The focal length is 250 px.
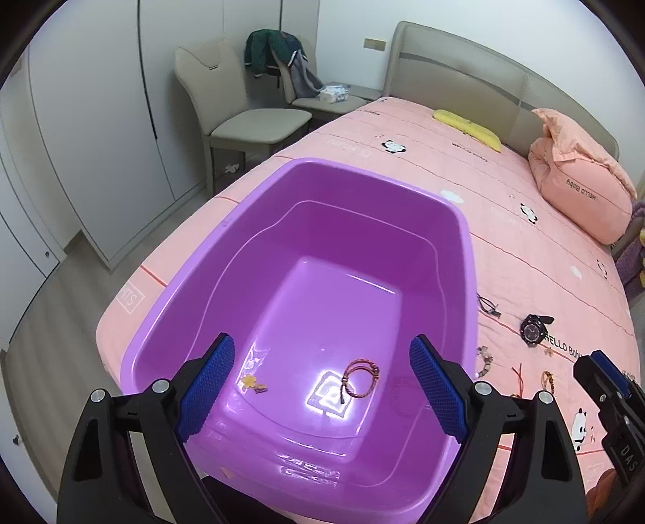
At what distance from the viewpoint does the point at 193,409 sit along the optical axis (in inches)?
2.67

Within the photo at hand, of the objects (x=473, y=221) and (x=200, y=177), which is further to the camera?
(x=200, y=177)

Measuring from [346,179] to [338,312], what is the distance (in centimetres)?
20.3

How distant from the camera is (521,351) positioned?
359mm

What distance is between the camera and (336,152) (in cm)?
72.3

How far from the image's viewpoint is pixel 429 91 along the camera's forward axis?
48.17 inches

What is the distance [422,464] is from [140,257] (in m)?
1.369

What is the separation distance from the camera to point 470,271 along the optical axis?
0.222m

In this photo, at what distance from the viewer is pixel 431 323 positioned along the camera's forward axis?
10.27 inches

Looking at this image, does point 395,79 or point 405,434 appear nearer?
point 405,434

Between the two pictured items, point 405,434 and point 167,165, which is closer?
point 405,434

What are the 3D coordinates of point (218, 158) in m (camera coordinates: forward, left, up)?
(1.089, 0.536, 0.570)

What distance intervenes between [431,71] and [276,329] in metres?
1.758

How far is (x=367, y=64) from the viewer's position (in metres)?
1.428

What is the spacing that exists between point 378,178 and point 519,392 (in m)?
0.446

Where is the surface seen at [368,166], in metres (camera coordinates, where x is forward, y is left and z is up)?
(0.687, -0.136, 0.309)

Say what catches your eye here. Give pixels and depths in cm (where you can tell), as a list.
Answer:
- small yellow flower charm (253, 382): 30.5 cm
- purple tub (455, 225): 27.5 cm
- red braided bracelet (360, 379)

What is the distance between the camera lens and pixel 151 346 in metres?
0.153
